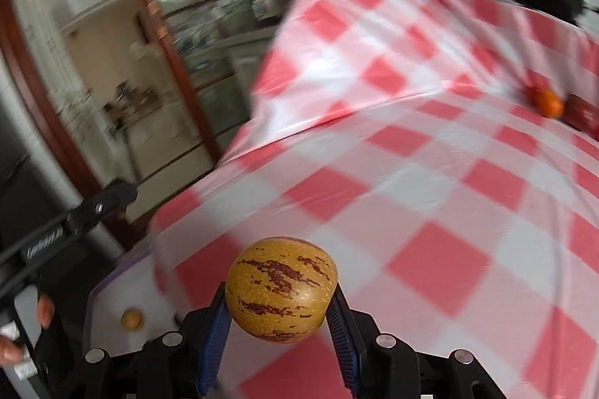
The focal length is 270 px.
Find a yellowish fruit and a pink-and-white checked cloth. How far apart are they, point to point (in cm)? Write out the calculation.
Yellowish fruit: at (281, 285), depth ≈ 9.1 cm
Pink-and-white checked cloth: at (468, 220), depth ≈ 16.1 cm
Difference in the image plane ≈ 14.1 cm
Depth difference = 16.1 - 9.1 = 7.0 cm
Total distance = √(difference in the image plane² + depth difference²) = √(14.1² + 7.0²) = 15.7 cm
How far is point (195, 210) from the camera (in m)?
0.26
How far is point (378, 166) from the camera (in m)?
0.23
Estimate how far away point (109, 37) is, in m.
1.83
